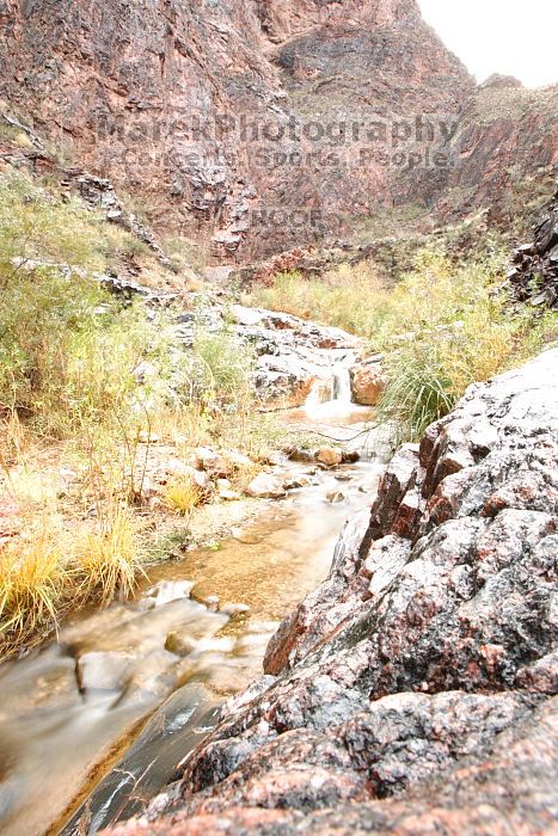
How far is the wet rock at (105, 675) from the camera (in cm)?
181.5
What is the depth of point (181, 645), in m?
1.982
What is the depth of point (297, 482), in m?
3.861
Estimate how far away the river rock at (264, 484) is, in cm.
368.8
